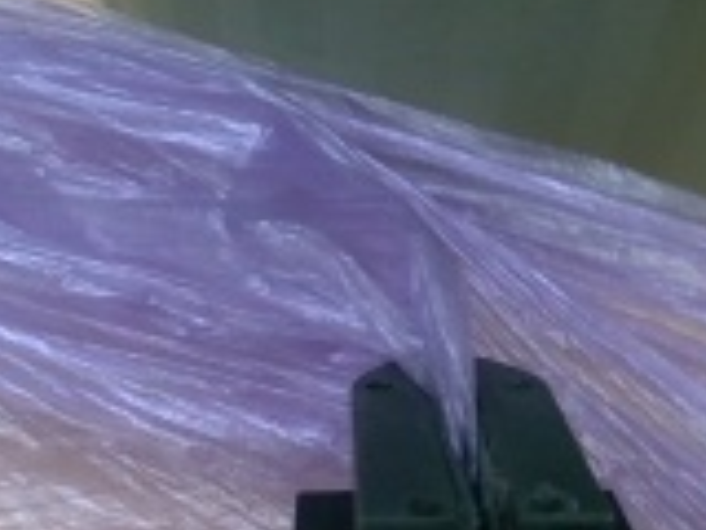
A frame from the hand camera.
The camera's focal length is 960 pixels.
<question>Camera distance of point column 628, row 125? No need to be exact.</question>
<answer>13 cm</answer>
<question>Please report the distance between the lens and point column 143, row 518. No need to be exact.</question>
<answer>11 cm</answer>
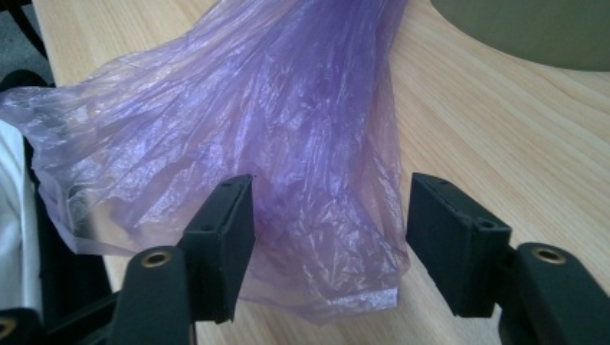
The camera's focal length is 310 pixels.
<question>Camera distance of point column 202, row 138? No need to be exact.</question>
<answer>11 cm</answer>
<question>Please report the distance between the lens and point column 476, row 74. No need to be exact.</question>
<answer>17 cm</answer>
